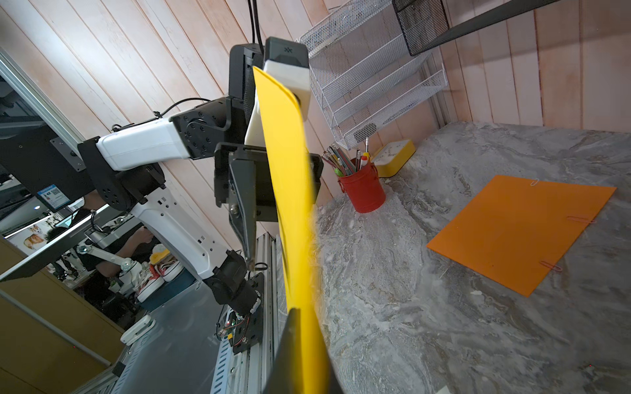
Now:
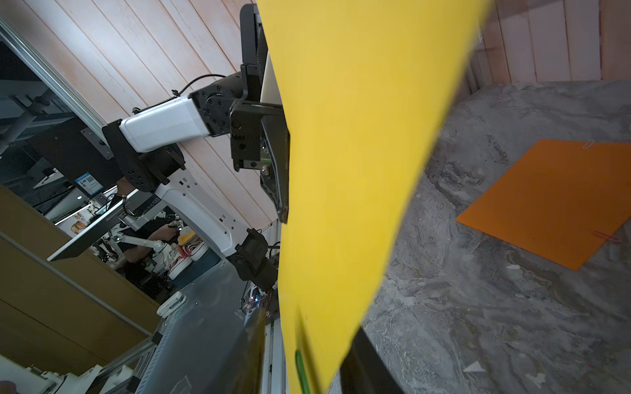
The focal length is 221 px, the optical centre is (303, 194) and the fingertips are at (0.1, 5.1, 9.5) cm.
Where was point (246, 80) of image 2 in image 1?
[231, 112]
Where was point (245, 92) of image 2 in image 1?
[228, 122]
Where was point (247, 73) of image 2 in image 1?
[232, 106]
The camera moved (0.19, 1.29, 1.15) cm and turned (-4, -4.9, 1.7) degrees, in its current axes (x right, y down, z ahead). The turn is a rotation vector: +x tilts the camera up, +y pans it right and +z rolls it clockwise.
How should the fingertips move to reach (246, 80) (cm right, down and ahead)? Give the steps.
Same point in image 1: (231, 112)
Lens distortion: small, but non-square pixels can throw off triangulation
Depth by eye: about 25.1 cm
Right of the camera: about -6.4 cm
Down from the camera: about -12.0 cm
Offset = (right, down, depth) - fingertips = (-6.4, -12.0, 25.1) - (0.1, 5.1, 9.5) = (-6.5, -17.1, 15.6) cm
Is that point where the fingertips would close? no
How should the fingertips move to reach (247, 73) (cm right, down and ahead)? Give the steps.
Same point in image 1: (232, 106)
Lens distortion: small, but non-square pixels can throw off triangulation
Depth by eye: about 25.2 cm
Right of the camera: about -6.3 cm
Down from the camera: about -12.9 cm
Offset = (right, down, depth) - fingertips = (-6.3, -12.9, 25.2) - (0.1, 5.1, 9.5) = (-6.4, -18.0, 15.7) cm
Is that point where the fingertips would close? no
